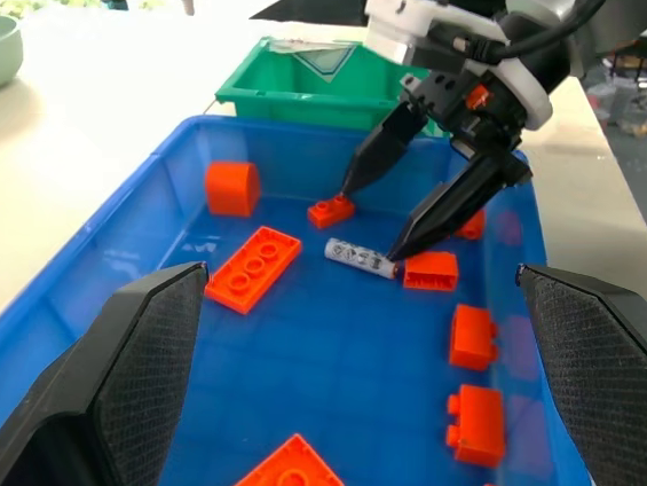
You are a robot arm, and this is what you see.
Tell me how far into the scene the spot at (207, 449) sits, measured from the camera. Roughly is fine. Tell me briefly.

It's about 8 in away.

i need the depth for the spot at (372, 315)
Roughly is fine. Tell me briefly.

I'd say 10 in.

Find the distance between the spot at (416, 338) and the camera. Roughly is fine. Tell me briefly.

Somewhere near 10 in.

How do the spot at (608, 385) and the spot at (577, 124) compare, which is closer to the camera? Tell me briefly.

That would be the spot at (608, 385).

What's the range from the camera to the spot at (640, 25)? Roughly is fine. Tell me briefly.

I'd estimate 9 in.

